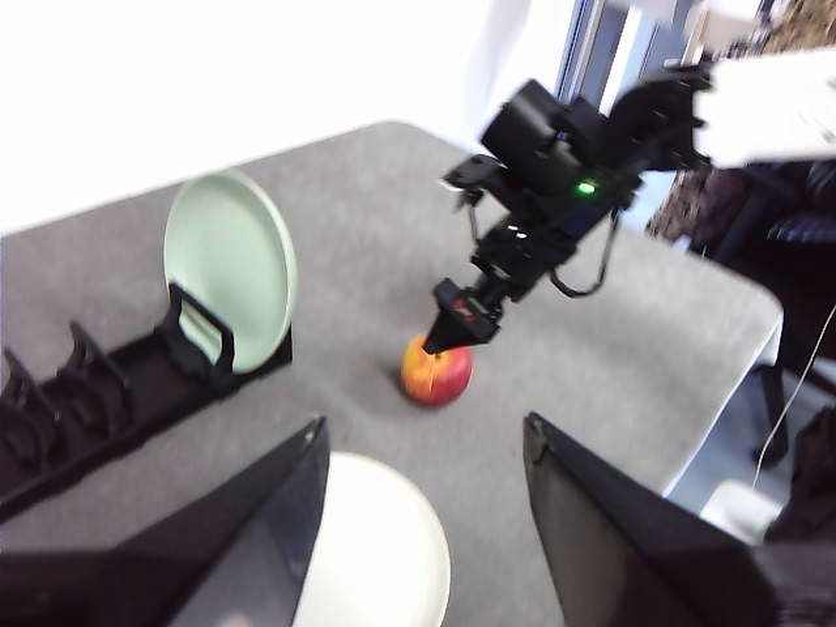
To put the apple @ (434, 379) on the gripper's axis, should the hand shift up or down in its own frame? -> down
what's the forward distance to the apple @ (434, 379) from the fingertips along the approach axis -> 40.6 cm
